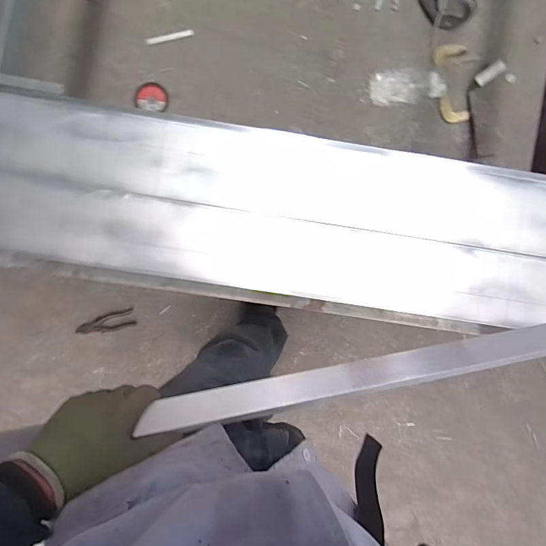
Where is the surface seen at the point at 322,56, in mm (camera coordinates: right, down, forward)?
(158, -693, 1251)

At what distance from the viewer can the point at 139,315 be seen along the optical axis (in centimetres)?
126.7

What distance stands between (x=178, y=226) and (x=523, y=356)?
617mm

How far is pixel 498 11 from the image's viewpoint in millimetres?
1246

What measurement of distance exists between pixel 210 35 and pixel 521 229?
108.0cm

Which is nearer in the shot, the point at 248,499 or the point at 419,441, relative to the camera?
the point at 248,499

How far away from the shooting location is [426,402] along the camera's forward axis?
1.313 meters

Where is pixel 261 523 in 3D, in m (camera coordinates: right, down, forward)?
(-0.009, 0.186, 0.289)

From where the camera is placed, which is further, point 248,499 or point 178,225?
point 178,225

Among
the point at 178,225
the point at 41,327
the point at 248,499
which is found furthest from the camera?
the point at 41,327

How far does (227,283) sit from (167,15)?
982mm

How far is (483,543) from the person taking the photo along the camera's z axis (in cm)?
131.1

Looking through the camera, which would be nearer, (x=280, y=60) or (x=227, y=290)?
(x=227, y=290)

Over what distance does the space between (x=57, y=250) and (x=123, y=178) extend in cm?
19.4

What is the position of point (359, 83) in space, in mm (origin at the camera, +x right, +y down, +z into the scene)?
(280, -616, 1269)

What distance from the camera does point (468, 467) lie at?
132.1cm

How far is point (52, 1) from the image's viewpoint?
3.918 feet

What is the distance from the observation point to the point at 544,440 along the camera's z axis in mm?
1317

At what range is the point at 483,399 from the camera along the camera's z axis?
130.9 cm

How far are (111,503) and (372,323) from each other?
1.018 m

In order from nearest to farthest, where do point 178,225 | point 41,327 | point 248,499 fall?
point 248,499, point 178,225, point 41,327

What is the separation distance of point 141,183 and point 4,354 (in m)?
0.910

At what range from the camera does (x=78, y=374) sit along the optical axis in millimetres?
1261
